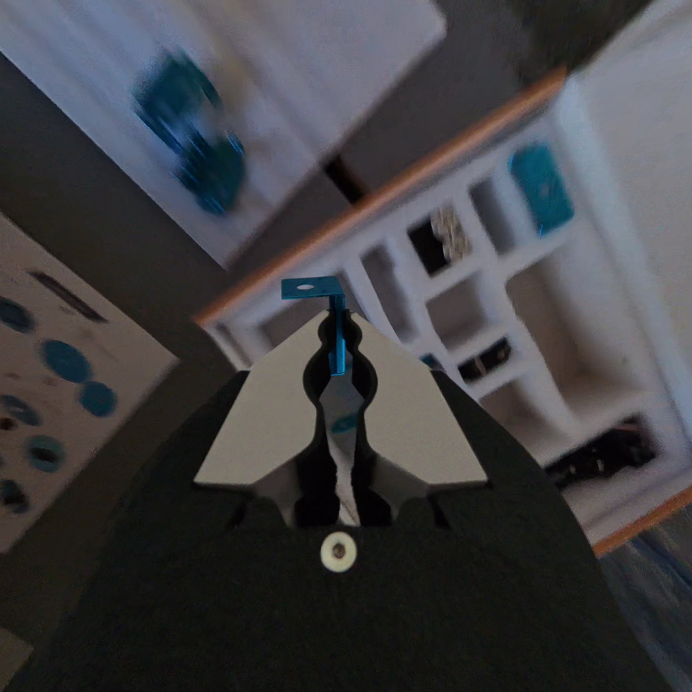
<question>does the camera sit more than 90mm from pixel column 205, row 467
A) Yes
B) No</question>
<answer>B) No</answer>
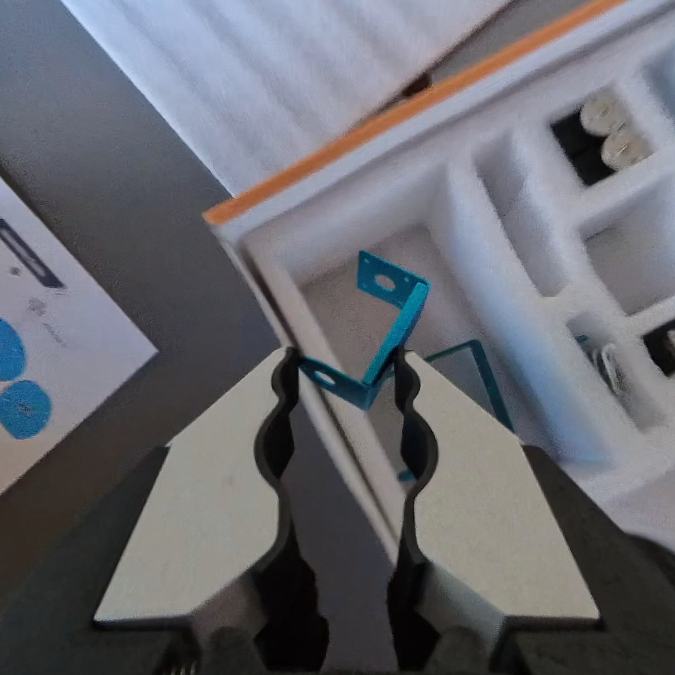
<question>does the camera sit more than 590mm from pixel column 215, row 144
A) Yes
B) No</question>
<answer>B) No</answer>
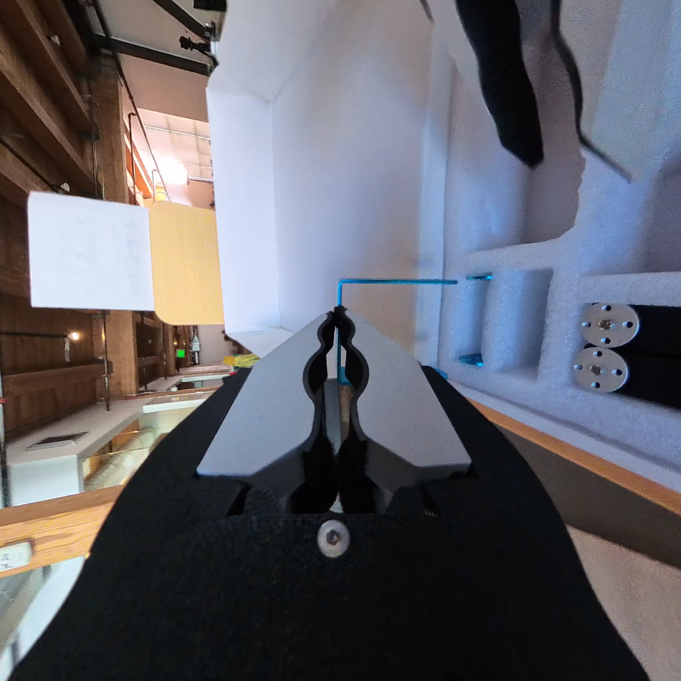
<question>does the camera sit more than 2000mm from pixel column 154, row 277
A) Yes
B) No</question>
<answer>B) No</answer>
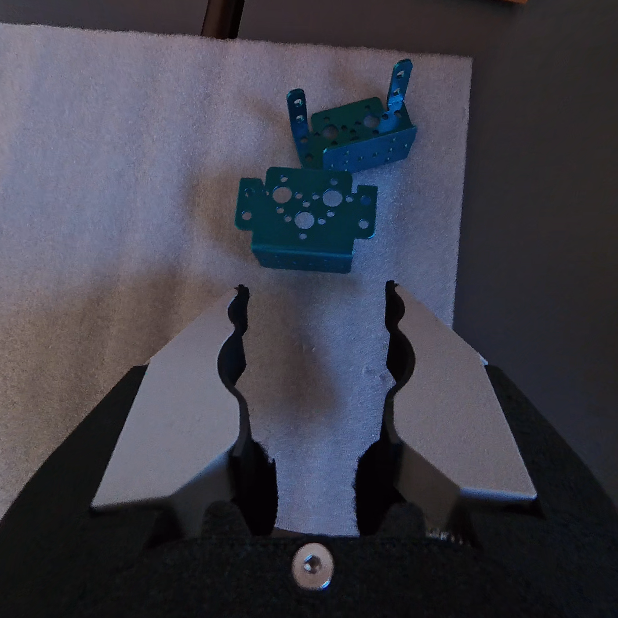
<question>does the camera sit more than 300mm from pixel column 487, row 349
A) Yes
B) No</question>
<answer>B) No</answer>
